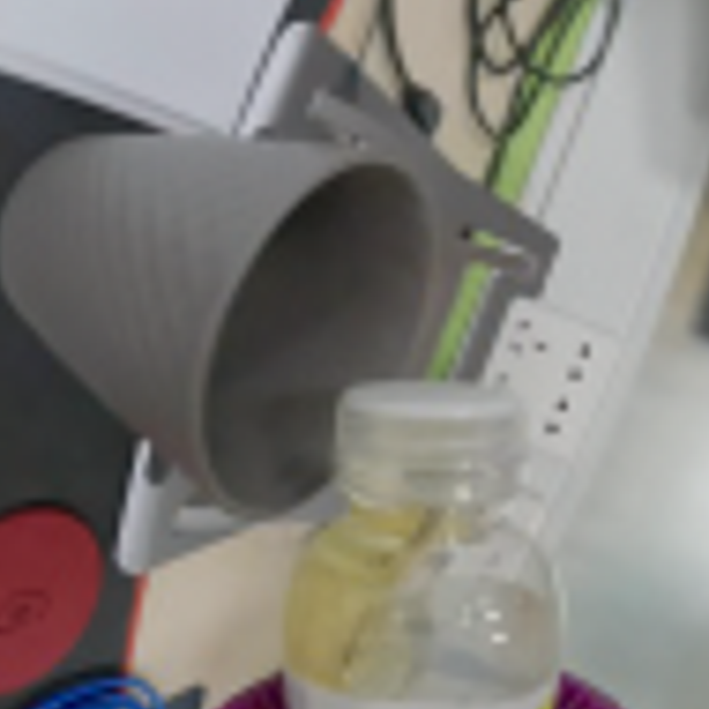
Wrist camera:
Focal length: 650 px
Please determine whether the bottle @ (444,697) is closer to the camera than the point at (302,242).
yes
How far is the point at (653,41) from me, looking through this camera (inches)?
15.3in
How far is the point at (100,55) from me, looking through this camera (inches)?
6.4in
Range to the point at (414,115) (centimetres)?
31.1cm
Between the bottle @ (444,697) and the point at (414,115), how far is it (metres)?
0.281m
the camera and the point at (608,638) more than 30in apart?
no
